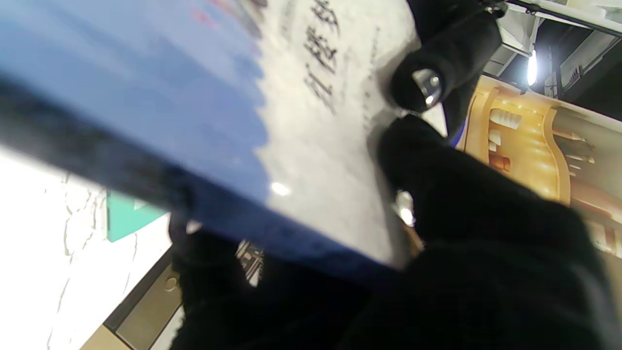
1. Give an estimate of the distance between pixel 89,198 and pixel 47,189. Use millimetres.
40
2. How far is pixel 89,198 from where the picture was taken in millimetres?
252
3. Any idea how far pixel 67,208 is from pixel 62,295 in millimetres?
110
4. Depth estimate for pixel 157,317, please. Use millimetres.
485
